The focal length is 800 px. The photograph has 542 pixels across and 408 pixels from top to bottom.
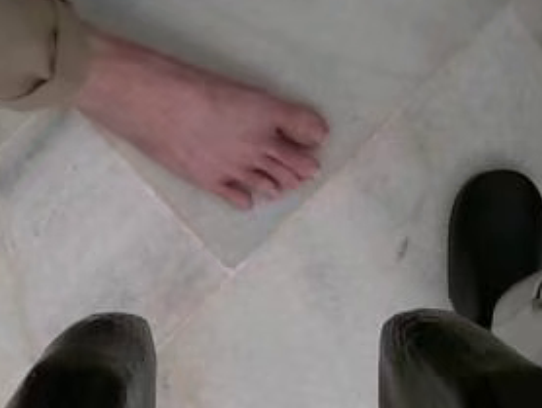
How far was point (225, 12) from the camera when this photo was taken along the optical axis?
65.7cm

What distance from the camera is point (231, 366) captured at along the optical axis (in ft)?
2.125

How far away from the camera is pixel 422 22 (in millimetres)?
640

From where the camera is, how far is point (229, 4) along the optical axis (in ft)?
2.156

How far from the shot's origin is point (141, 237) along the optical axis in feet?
2.169

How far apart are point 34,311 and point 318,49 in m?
0.329

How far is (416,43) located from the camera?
63.9cm

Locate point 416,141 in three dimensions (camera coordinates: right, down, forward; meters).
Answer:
(0.114, -0.048, 0.637)

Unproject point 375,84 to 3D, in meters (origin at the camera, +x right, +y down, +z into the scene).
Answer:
(0.082, -0.093, 0.642)

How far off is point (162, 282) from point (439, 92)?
0.886 ft

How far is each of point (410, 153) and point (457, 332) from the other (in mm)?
558

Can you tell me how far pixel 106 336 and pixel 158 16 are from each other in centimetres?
61.0

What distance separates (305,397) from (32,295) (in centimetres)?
25.4

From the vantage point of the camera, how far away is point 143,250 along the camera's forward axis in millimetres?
660

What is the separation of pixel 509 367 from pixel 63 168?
63.1 centimetres

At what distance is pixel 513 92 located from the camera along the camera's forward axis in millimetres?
630

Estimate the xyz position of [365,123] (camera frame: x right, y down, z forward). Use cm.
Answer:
(7.4, -6.3, 64.2)

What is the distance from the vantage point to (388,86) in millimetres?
641
